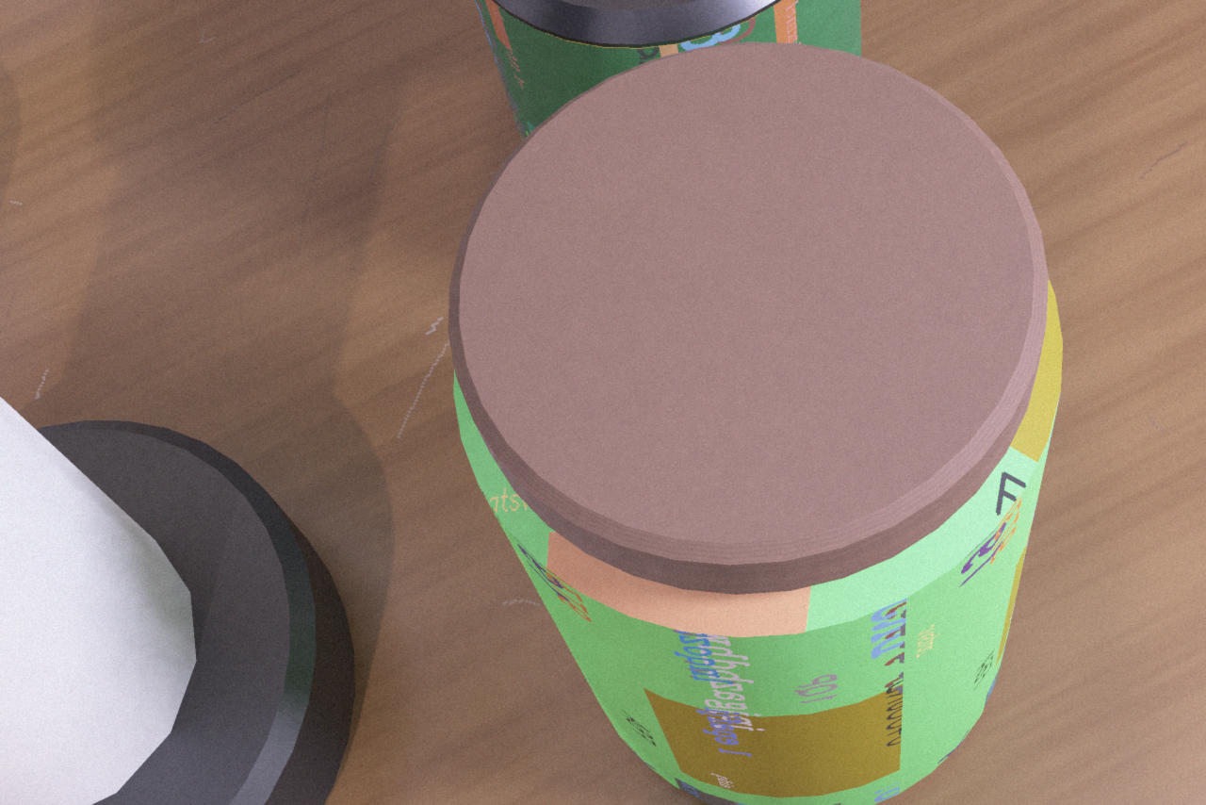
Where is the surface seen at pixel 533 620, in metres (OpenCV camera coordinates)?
(-0.015, 0.047, 0.351)

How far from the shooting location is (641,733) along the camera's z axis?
11.67 inches

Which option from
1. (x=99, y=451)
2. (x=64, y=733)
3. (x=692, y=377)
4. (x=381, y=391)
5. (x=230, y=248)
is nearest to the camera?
(x=692, y=377)

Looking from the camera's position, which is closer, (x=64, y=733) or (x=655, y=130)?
(x=655, y=130)

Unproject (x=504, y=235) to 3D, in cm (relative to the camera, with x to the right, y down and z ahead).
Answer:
(-1.4, -2.3, 22.7)

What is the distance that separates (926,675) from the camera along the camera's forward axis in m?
0.256

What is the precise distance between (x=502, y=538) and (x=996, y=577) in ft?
0.468

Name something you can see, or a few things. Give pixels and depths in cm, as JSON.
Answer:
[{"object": "jar", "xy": [764, 410], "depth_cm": 21.0}]

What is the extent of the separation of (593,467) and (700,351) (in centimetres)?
2.1

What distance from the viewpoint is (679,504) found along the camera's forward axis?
0.206 meters

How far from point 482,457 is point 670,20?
3.58 inches

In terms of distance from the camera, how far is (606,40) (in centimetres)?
28.2

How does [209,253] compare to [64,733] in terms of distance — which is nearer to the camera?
[64,733]

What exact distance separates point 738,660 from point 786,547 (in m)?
0.031

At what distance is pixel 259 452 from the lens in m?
0.379

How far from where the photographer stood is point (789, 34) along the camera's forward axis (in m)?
0.291

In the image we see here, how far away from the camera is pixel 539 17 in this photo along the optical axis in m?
0.286

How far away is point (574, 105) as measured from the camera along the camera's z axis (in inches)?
9.26
